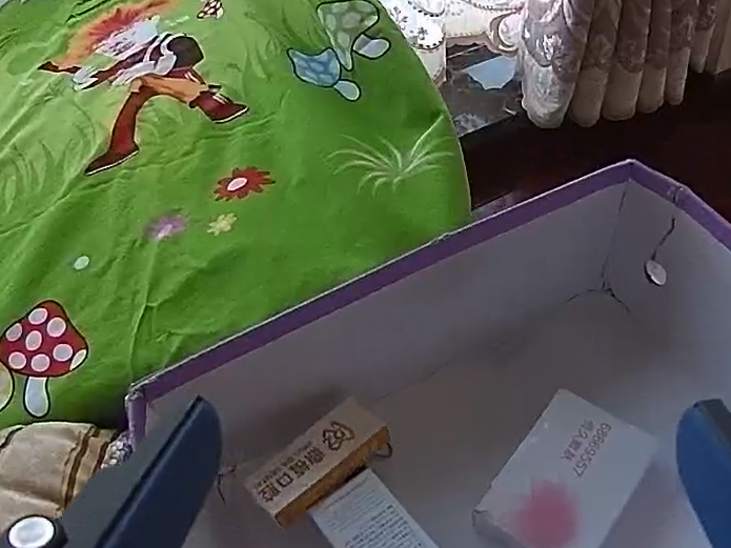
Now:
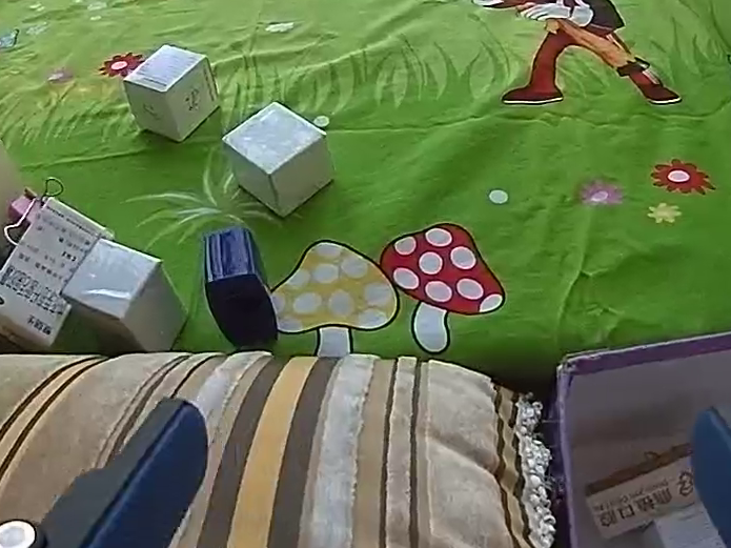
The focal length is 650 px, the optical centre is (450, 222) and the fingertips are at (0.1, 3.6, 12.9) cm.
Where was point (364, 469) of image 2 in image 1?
out of view
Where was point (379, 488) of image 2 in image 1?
out of view
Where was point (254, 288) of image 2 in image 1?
out of view
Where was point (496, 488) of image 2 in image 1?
[57, 515]
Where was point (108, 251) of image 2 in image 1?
out of view
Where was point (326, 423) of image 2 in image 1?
out of view
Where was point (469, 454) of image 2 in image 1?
[32, 492]
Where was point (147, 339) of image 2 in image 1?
out of view
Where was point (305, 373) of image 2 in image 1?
out of view
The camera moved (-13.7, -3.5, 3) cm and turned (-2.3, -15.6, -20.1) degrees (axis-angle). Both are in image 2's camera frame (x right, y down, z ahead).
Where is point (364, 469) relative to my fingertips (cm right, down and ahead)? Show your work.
Same point in image 1: out of view, so can't triangulate
Estimated depth: about 18.4 cm
Right of the camera: about -2.6 cm
Down from the camera: about 7.5 cm
Offset = (right, down, depth) - fingertips = (-2.6, 7.5, 18.4) - (0.1, 3.6, 12.9) = (-2.7, 3.9, 5.5) cm
Between the fingers? no
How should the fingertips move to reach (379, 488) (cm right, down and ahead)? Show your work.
Same point in image 1: out of view, so can't triangulate
Estimated depth: about 17.8 cm
Right of the camera: about -2.1 cm
Down from the camera: about 7.8 cm
Offset = (right, down, depth) - fingertips = (-2.1, 7.8, 17.8) - (0.1, 3.6, 12.9) = (-2.2, 4.2, 4.9) cm
Between the fingers? no
